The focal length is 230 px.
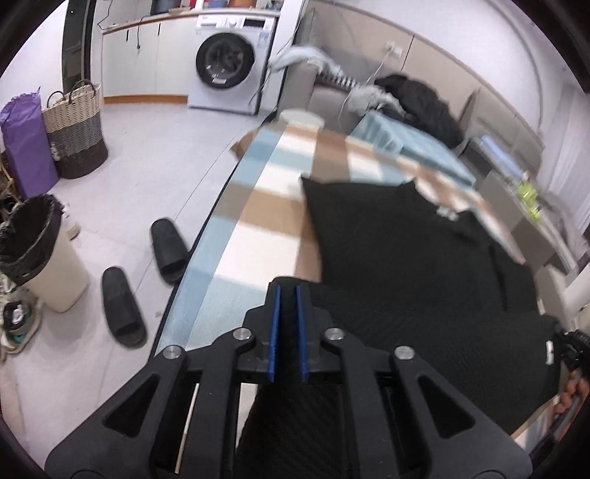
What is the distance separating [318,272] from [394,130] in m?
1.259

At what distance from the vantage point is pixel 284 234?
26.7 cm

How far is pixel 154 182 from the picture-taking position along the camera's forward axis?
1035 mm

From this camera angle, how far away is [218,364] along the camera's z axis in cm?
6.1

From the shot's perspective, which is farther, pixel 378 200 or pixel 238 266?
pixel 378 200

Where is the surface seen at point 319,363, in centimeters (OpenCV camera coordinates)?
(1.0, 4.4, 6.7)

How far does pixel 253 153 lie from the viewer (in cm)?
38.0

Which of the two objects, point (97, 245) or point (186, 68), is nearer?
point (97, 245)

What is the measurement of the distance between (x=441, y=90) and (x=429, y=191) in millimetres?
2419

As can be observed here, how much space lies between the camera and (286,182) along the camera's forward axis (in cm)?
34.0

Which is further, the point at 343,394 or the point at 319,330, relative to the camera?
the point at 319,330

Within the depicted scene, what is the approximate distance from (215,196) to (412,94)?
1635 millimetres

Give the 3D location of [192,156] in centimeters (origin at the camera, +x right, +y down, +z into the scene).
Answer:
(-59.7, -47.5, 126.4)

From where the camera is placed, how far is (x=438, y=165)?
103.3 centimetres

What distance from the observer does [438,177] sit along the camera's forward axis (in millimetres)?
552

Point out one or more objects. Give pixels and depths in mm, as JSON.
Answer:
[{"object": "black garment", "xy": [413, 265], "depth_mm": 250}, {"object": "checked tablecloth", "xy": [258, 236], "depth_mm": 256}]

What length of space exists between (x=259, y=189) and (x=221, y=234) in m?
0.097

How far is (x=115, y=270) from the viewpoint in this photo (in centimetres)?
63.1
